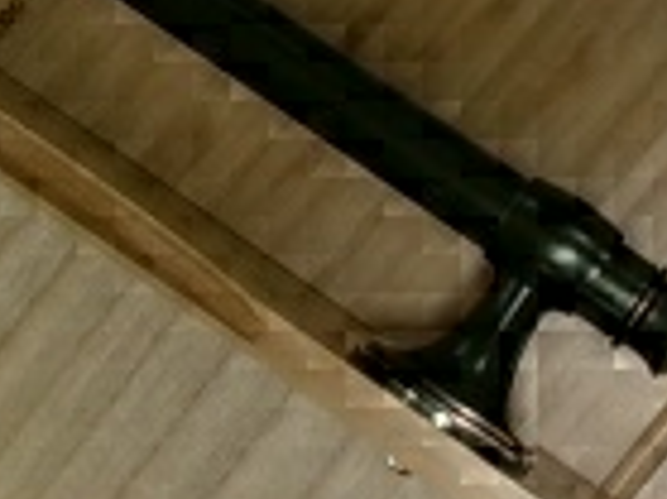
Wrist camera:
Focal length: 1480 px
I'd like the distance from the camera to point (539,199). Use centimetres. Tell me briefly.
In camera coordinates, point (539,199) has a depth of 37.2 centimetres.

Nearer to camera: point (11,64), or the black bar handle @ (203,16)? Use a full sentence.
Between the black bar handle @ (203,16) and point (11,64), the nearer to the camera turns out to be the black bar handle @ (203,16).

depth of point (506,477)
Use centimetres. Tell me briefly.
Along the camera's viewing axis, point (506,477) is 34.4 centimetres out.

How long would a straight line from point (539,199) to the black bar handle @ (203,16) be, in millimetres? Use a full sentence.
The distance of point (539,199) from the black bar handle @ (203,16) is about 100 millimetres.

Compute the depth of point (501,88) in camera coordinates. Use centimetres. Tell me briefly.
The distance from the camera to point (501,88) is 44.6 centimetres.

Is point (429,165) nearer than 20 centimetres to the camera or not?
no

